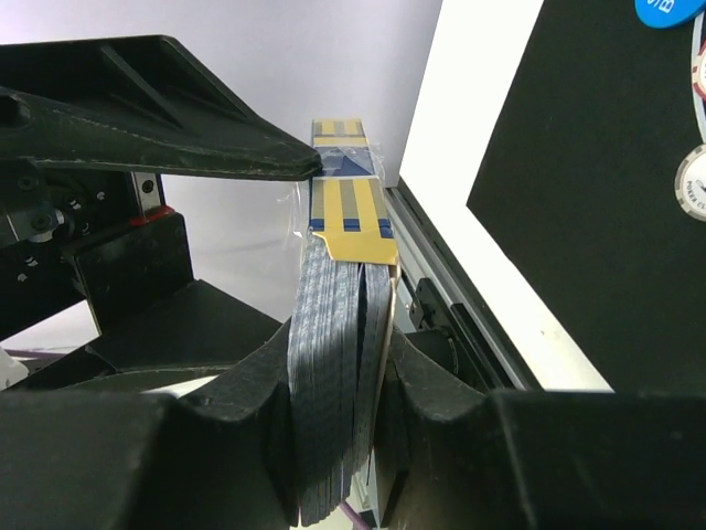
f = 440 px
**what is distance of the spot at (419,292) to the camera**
54.4 cm

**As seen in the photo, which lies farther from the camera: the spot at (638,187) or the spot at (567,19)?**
the spot at (567,19)

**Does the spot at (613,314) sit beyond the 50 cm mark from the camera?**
no

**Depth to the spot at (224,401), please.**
7.2 cm

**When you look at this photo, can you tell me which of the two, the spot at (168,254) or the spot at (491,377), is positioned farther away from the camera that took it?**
the spot at (491,377)

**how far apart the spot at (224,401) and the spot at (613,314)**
29.3 cm

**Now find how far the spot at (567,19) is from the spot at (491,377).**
30.6 cm

